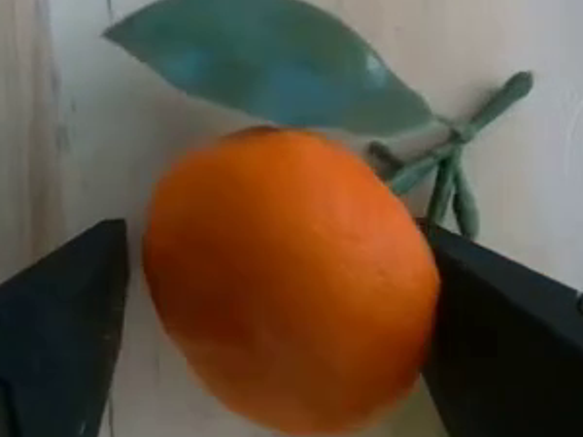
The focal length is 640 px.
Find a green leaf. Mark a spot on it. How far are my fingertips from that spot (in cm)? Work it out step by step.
Where the fingertips would meet: pixel (276, 252), depth ≈ 10.9 cm
Green leaf: pixel (245, 47), depth ≈ 9.4 cm
Ahead = object depth - fingertip depth = 9.4 - 10.9 = -1.5 cm
Right of the fingertips ≈ -0.6 cm
Down from the fingertips ≈ -3.3 cm
Straight-line distance = sqrt(ahead^2 + right^2 + down^2) = sqrt((-1.5)^2 + (-0.6)^2 + (-3.3)^2) = 3.7 cm
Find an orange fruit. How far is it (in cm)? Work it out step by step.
Location: (288, 257)
Edge pixels: (203, 148), (383, 411)
Apparent size = sqrt((383 - 203)^2 + (411 - 148)^2) = 319 px
Real size ≈ 4.2 cm
Depth = focal length * real size / apparent size = 640 * 4.2 / 319 = 8.4 cm
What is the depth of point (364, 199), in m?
0.08
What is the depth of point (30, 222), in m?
0.11
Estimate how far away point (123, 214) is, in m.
0.11
